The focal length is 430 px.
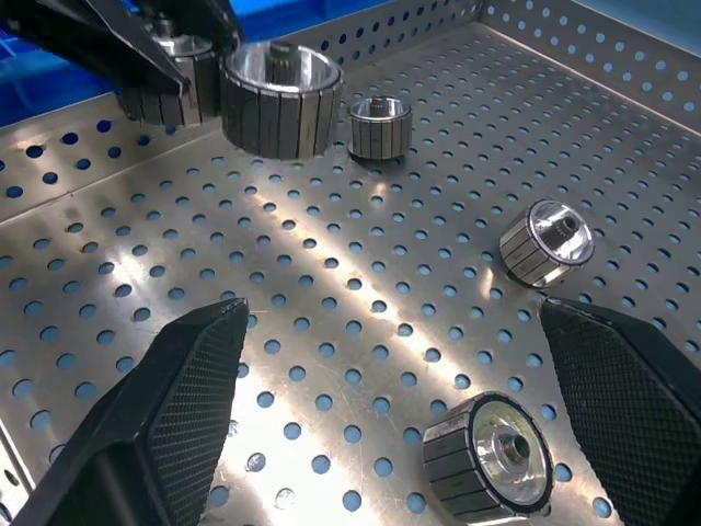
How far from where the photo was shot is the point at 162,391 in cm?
6.3

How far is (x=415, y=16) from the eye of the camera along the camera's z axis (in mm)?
333

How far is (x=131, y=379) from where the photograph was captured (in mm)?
65

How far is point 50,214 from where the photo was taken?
212 mm

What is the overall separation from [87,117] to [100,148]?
0.058 ft

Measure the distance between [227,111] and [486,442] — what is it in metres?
0.139

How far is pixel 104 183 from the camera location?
22.8 centimetres

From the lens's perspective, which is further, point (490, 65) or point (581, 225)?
point (490, 65)

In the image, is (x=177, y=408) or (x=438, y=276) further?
(x=438, y=276)

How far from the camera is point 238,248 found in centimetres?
21.9

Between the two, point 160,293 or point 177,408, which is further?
point 160,293

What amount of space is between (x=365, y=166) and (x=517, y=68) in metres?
0.192

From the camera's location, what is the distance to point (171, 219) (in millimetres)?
222

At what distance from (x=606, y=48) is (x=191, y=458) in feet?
1.361

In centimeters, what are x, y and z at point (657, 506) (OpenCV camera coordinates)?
(4.7, 3.7, 6.4)

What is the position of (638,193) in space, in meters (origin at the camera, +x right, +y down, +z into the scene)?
(0.194, -0.047, 0.284)

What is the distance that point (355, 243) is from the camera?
233 millimetres

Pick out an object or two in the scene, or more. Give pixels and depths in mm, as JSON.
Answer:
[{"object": "roller", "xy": [487, 452], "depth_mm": 143}]
